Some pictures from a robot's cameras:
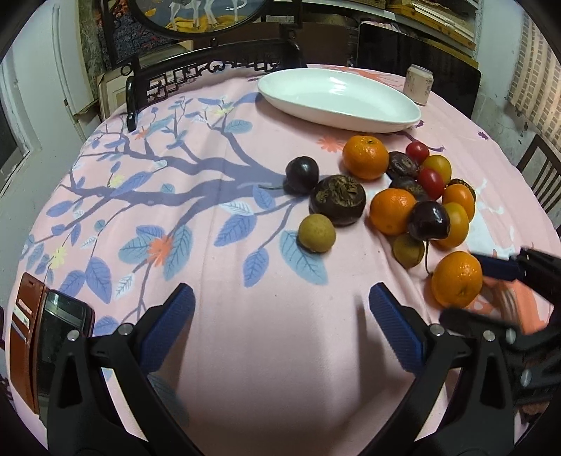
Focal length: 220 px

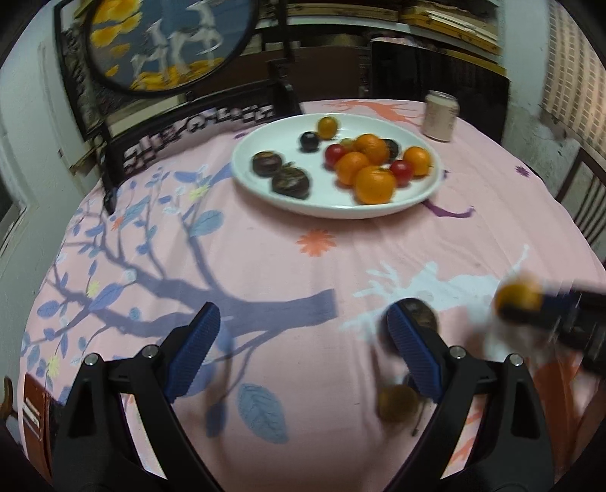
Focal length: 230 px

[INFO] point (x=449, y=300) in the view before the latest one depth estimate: 10.3 centimetres.
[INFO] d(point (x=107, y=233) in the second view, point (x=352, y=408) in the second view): 35.0 centimetres.
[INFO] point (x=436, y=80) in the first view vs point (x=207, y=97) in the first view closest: Point (x=207, y=97) in the first view.
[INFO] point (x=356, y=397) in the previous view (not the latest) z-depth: 8.7 centimetres.
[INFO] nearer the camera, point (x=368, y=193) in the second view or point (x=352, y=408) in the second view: Point (x=352, y=408) in the second view.
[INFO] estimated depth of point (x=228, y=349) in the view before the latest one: 10.6 centimetres.
